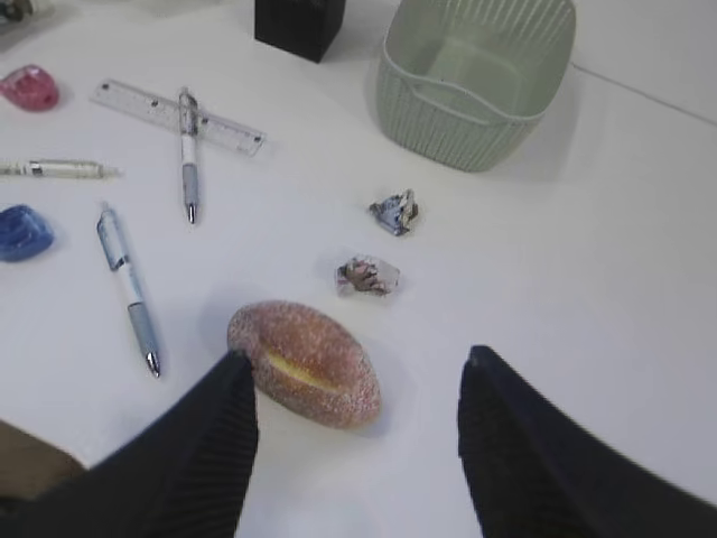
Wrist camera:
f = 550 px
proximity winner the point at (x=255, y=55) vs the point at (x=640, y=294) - the point at (x=640, y=294)
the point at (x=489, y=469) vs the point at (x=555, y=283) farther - the point at (x=555, y=283)
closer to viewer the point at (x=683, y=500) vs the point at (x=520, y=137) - the point at (x=683, y=500)
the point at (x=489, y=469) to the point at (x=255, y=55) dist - 522 mm
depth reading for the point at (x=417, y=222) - 478 mm
